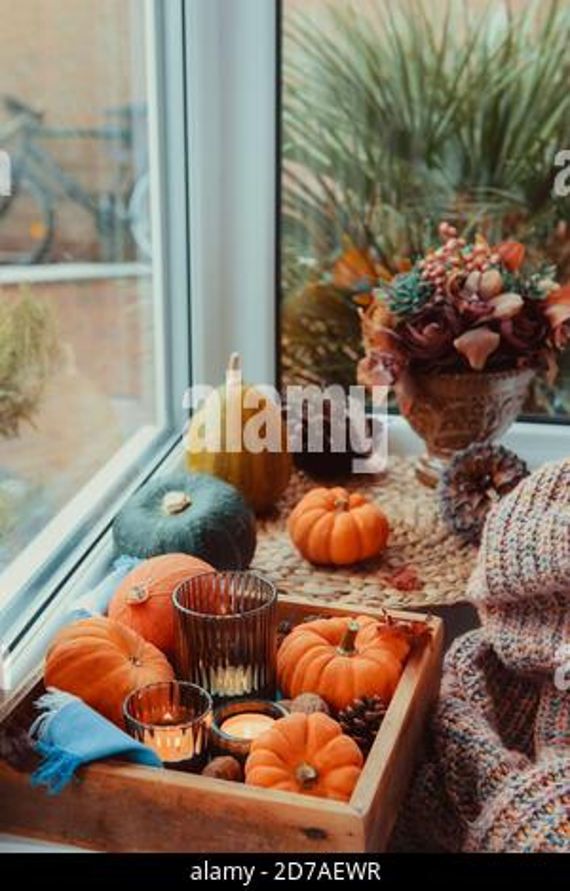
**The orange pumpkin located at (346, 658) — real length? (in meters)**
0.155 meters, roughly.

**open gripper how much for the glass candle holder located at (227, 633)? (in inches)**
I'd say 4.0 inches.

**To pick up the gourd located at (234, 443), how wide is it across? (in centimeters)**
I'd put it at 13.4 centimeters.

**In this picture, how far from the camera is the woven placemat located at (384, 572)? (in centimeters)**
Approximately 201.5 centimeters.

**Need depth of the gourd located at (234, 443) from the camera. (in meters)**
About 2.106 meters.

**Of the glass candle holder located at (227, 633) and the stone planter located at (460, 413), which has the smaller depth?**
The glass candle holder, I think.

